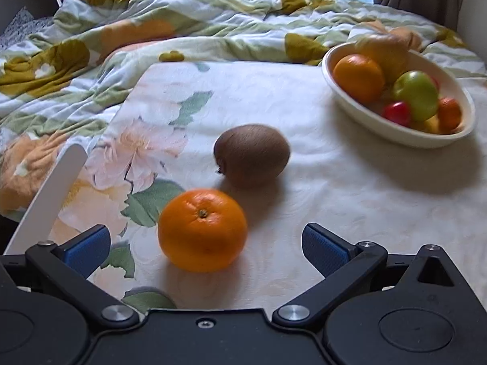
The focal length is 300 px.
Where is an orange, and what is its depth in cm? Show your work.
Location: (201, 230)
Endpoints: (157, 230), (247, 230)
Size in the image = 247 − 157 = 90 px
True size ≈ 5.7 cm
Distance from the camera = focal length × true size / size in the image = 300 × 5.7 / 90 = 19.0 cm
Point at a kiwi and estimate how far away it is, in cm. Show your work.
Location: (252, 155)
Endpoints: (217, 165), (290, 146)
Size in the image = √((290 − 217)² + (165 − 146)²) = 75 px
True size ≈ 6.1 cm
Distance from the camera = focal length × true size / size in the image = 300 × 6.1 / 75 = 24.4 cm
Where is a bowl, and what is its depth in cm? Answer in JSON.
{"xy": [402, 135], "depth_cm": 22.5}
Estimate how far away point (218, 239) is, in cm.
17.3
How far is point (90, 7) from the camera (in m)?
0.943
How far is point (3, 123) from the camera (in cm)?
67.4
